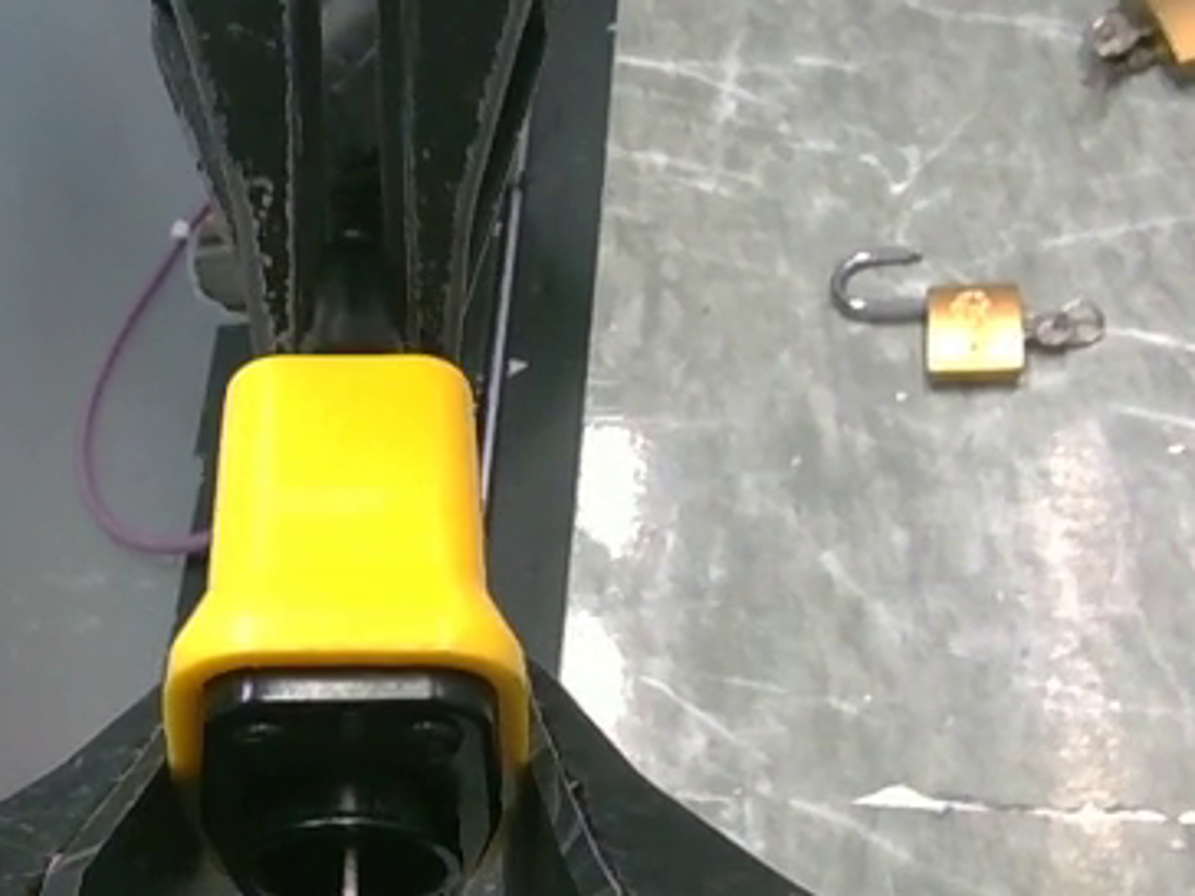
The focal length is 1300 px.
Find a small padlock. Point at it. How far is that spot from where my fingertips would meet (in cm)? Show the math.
Where the fingertips would meet: pixel (361, 691), depth ~ 14.9 cm
Small padlock: pixel (970, 323), depth ~ 46.0 cm
Ahead = object depth - fingertip depth = 46.0 - 14.9 = 31.1 cm
Right of the fingertips ~ 20.6 cm
Down from the fingertips ~ -9.3 cm
Total distance = sqrt(ahead**2 + right**2 + down**2) = sqrt(31.1**2 + 20.6**2 + (-9.3)**2) = 38.4 cm
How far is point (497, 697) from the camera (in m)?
0.10
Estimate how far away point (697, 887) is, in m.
0.08
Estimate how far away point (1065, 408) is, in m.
0.45
